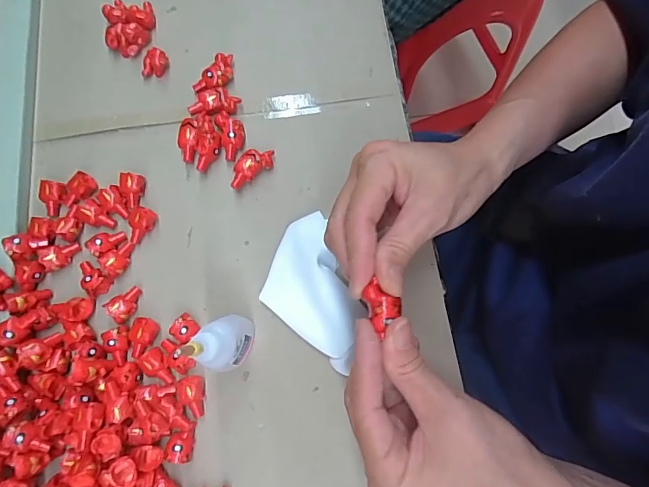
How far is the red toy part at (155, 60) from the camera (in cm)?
33.1
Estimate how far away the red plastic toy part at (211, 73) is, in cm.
32.5
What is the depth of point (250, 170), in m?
0.30
